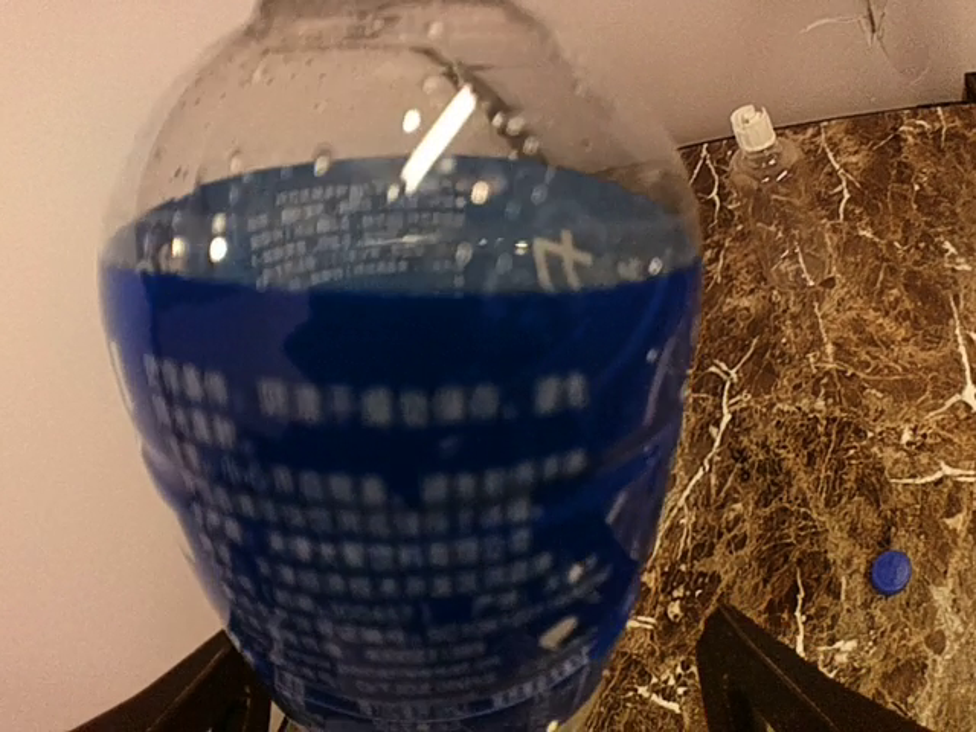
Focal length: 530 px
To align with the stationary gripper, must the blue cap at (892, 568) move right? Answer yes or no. no
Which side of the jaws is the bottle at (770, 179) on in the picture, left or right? right
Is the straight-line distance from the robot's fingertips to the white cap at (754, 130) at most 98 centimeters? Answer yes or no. yes
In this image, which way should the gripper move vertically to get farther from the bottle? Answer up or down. down
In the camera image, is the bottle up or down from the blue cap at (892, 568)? up
